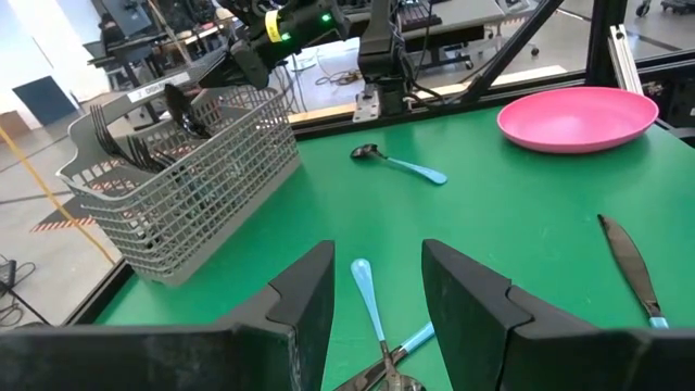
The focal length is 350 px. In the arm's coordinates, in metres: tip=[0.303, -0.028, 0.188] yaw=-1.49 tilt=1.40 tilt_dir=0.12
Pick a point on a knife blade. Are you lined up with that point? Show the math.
Knife blade: at (628, 259)
Going straight down, the gripper lands: below the picture
Offset right in the picture: about 0.199 m
Offset up in the picture: about 0.151 m
Picture right, in the arm's axes = (cos(yaw), sin(yaw)) = (cos(-1.49), sin(-1.49)) = (0.081, -0.997)
Picture up, in the arm's axes = (-sin(yaw), cos(yaw)) = (0.997, 0.081)
Move = offset right * picture right + offset up * picture up = 0.199 * (0.081, -0.997) + 0.151 * (0.997, 0.081) = (0.167, -0.186) m
Target = tip + move = (0.303, -0.028) + (0.167, -0.186) = (0.470, -0.214) m
Distance to move = sqrt(0.167^2 + (-0.186)^2) = 0.250 m
Lined up (within 0.02 m)? 0.250 >= 0.02, so no
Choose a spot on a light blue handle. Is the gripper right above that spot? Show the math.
Light blue handle: at (361, 266)
Going straight down, the gripper lands: below the picture
Offset right in the picture: about -0.040 m
Offset up in the picture: about 0.206 m
Picture right, in the arm's axes = (cos(yaw), sin(yaw)) = (cos(-1.49), sin(-1.49)) = (0.081, -0.997)
Picture up, in the arm's axes = (-sin(yaw), cos(yaw)) = (0.997, 0.081)
Move = offset right * picture right + offset up * picture up = -0.040 * (0.081, -0.997) + 0.206 * (0.997, 0.081) = (0.202, 0.057) m
Target = tip + move = (0.303, -0.028) + (0.202, 0.057) = (0.505, 0.029) m
Distance to move = sqrt(0.202^2 + 0.057^2) = 0.210 m
Lined up (within 0.02 m)? 0.210 >= 0.02, so no
